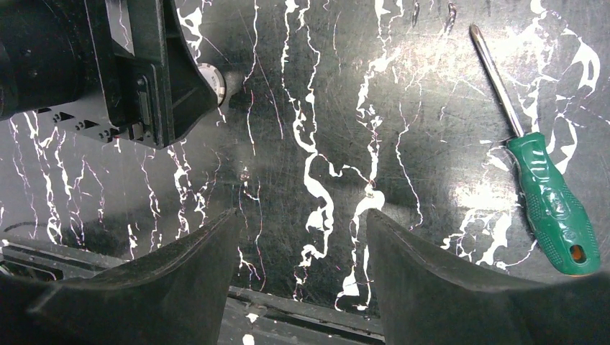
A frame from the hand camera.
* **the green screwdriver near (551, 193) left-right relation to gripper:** Right
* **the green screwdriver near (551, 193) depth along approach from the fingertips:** 2.2 centimetres
